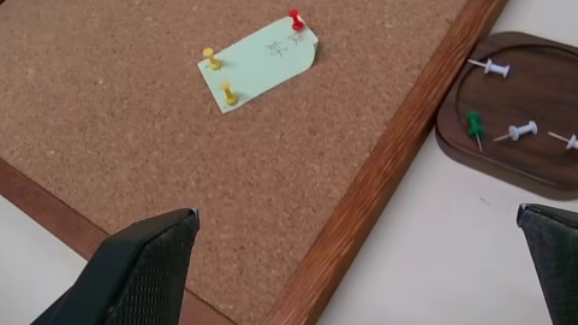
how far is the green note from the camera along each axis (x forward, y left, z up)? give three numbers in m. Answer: (0.298, 0.034, 0.073)
